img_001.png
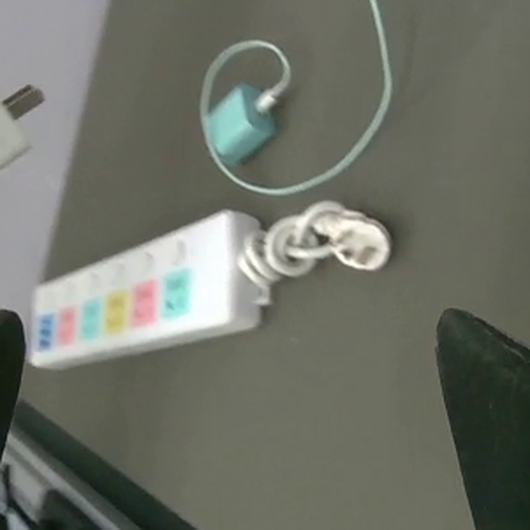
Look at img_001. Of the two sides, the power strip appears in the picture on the left.
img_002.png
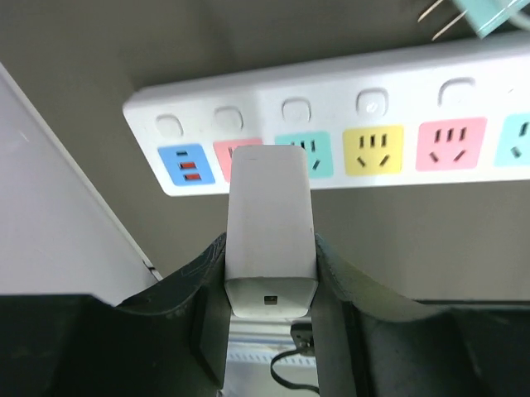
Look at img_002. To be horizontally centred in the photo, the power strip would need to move left.
